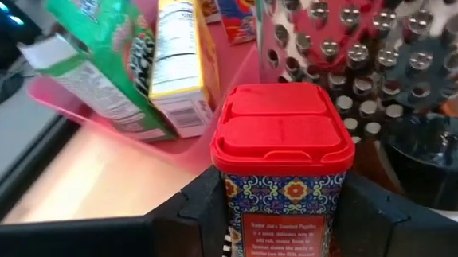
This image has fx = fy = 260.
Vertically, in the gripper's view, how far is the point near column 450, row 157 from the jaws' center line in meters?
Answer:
up 0.01 meters
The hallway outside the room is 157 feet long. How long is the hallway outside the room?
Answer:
The hallway is 157 feet long.
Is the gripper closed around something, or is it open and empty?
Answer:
Closed around a container
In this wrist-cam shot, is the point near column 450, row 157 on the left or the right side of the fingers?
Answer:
right
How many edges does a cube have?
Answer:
12 edges
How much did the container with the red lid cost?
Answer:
The photo doesn't show its price, so I can't tell.
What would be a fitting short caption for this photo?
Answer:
Gripper holding a red-lidded spice container
